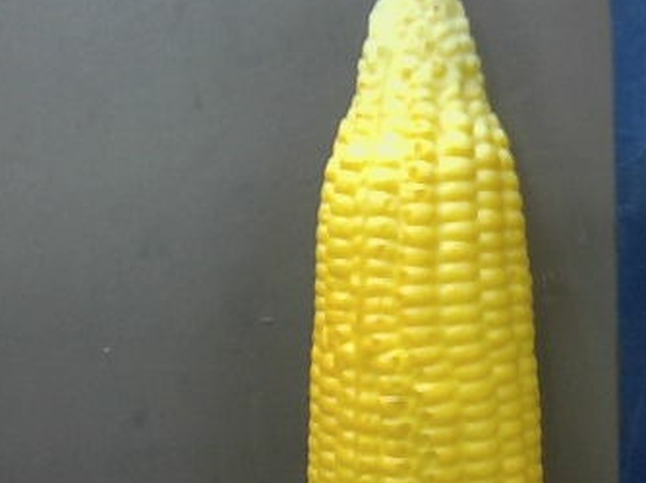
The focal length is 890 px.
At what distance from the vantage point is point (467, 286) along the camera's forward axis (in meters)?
0.166

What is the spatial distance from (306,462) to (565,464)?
6.3 cm

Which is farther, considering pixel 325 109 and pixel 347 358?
pixel 325 109

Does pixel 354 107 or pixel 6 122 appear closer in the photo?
pixel 354 107

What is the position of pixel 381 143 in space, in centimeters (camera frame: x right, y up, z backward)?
(1.1, 1.8, -17.0)

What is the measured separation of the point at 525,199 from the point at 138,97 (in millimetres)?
92

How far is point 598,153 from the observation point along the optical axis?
0.632 feet

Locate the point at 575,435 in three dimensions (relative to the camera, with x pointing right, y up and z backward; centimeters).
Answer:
(5.9, -4.5, -20.4)

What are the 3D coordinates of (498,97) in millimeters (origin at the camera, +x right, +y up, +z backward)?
(38, 32, -196)

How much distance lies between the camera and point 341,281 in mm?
173

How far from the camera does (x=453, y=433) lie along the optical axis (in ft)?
0.543

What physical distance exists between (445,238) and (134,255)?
0.087 m

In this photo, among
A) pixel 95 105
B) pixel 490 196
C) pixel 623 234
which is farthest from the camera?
pixel 95 105

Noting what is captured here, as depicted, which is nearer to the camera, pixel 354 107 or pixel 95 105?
pixel 354 107

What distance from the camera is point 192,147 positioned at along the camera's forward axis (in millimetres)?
212

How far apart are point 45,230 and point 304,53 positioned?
77mm

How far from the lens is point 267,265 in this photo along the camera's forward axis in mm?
213

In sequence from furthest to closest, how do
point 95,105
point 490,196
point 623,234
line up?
point 95,105, point 623,234, point 490,196

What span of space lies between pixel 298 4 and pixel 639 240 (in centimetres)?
9.2

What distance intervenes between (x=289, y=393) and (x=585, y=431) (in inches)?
2.79

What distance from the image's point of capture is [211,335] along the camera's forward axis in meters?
0.219

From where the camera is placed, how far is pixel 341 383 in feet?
0.569

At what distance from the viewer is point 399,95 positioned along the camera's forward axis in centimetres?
17.0
